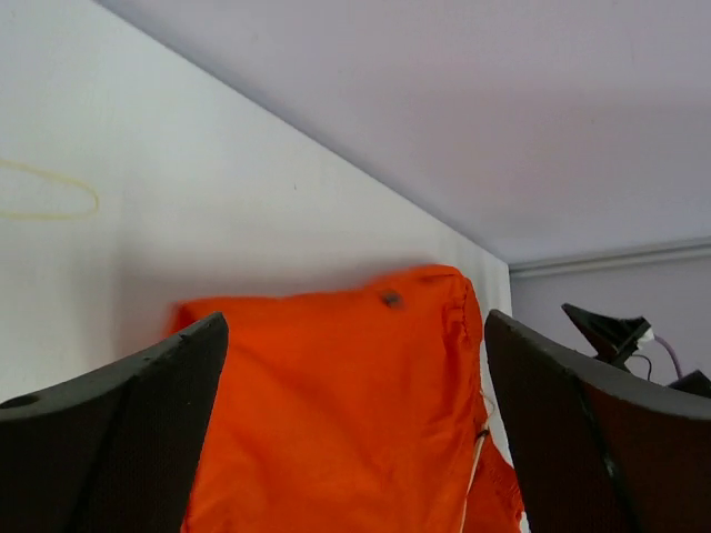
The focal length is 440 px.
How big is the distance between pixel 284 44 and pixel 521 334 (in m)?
0.260

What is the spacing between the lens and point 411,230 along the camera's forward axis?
1.795ft

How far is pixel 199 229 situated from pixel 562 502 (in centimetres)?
25.6

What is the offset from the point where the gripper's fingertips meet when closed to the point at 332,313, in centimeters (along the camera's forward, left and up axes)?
(20.3, 2.0, -1.8)

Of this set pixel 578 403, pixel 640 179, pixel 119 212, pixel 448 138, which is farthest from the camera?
pixel 640 179

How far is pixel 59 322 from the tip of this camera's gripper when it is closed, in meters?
0.159

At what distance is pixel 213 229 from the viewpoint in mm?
296

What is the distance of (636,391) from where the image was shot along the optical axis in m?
0.081

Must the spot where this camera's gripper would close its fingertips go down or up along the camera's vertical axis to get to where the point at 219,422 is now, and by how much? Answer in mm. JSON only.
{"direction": "down", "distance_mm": 75}

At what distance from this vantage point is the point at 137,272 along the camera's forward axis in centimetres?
24.8

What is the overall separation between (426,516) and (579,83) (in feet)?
1.445

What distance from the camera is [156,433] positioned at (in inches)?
3.88

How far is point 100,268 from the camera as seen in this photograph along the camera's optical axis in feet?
0.759

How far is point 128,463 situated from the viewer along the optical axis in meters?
0.087

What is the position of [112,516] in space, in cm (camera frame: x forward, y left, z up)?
(8.2, 4.7, -4.7)

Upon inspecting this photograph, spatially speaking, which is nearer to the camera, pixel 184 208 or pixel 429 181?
pixel 184 208

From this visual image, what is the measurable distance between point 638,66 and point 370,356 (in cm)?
31.3

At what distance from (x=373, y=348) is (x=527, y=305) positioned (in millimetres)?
634

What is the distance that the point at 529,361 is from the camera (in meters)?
0.112

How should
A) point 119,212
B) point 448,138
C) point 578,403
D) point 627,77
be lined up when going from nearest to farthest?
point 578,403 → point 119,212 → point 627,77 → point 448,138

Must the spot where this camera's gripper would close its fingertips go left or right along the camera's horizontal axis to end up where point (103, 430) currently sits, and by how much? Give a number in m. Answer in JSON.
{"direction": "left", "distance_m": 0.045}

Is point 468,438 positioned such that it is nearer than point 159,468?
No

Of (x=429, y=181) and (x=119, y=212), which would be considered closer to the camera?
(x=119, y=212)

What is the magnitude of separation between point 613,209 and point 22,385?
666 mm

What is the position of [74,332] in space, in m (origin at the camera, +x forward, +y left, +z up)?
(0.217, 0.144, -0.032)

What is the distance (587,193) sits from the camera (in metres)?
0.547

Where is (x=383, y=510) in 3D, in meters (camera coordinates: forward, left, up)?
(0.400, -0.023, -0.223)
